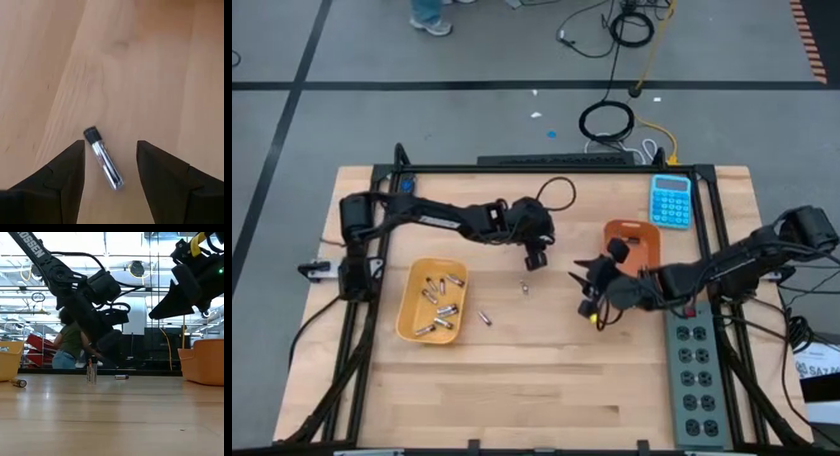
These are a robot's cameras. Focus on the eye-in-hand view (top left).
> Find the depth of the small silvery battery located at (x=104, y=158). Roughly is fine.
It's roughly 0.13 m from the lens.
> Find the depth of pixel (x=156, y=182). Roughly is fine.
It's roughly 0.08 m from the lens.
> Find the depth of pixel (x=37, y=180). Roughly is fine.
It's roughly 0.06 m from the lens.
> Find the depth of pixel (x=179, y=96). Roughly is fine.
It's roughly 0.15 m from the lens.
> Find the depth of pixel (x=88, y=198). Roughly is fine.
It's roughly 0.13 m from the lens.
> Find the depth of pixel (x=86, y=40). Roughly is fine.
It's roughly 0.17 m from the lens.
